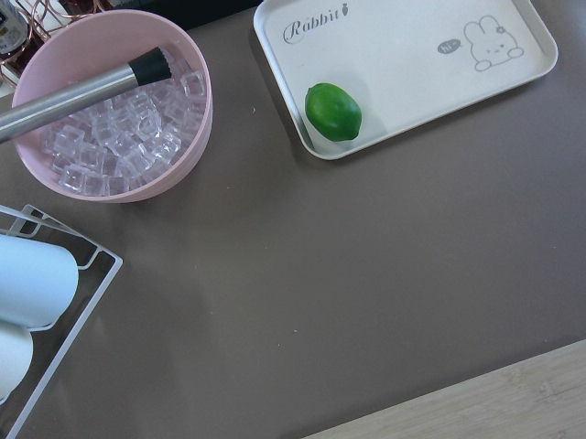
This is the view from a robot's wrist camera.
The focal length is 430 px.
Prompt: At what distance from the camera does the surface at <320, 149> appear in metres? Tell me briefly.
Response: Somewhere near 0.479 m.

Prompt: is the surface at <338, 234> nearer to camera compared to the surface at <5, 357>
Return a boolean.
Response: false

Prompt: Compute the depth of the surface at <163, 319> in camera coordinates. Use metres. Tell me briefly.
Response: 0.453 m.

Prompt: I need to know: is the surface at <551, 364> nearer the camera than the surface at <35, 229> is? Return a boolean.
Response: true

